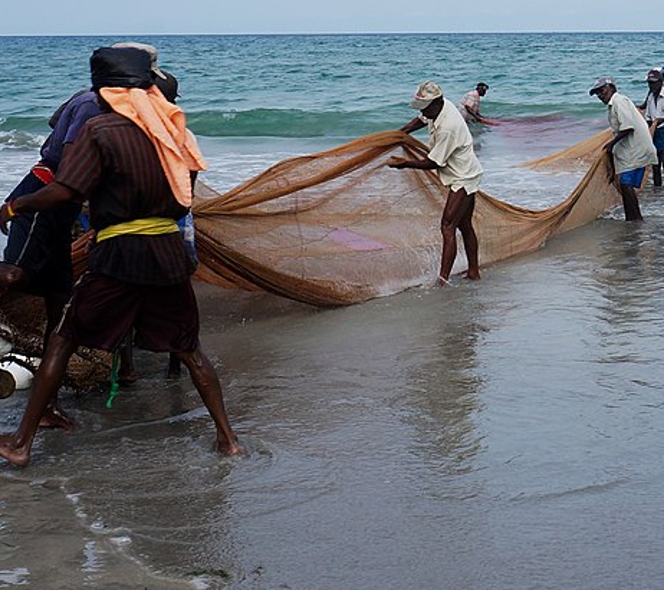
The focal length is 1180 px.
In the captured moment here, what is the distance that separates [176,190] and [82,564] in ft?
4.57

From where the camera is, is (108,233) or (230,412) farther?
(230,412)

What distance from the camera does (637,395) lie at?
532 centimetres

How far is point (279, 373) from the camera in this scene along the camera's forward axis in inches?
230

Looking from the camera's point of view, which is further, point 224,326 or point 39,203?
point 224,326

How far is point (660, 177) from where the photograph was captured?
12681 millimetres

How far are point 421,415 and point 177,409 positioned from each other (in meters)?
1.09

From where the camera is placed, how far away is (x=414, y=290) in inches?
304

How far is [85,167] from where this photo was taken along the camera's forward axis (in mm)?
4198

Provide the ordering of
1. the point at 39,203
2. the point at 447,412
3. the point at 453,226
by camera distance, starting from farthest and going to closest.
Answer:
the point at 453,226 → the point at 447,412 → the point at 39,203

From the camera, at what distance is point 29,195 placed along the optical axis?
4.20 meters

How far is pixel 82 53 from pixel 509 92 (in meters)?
37.1

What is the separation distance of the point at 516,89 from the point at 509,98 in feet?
8.38

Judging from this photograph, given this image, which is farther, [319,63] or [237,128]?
[319,63]

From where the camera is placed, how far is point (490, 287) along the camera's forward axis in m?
7.85

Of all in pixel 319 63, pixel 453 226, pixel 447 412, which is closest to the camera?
pixel 447 412

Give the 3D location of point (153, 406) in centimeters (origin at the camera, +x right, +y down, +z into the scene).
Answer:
(-81, 51, 534)

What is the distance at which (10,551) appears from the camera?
374cm

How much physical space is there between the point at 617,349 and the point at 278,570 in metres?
3.06

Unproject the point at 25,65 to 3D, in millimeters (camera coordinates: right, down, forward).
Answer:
(-12771, -9572, 48890)

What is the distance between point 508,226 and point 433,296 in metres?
1.52

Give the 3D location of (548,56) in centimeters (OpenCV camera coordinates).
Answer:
(904, -998, 4952)

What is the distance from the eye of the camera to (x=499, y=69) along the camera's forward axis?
131ft
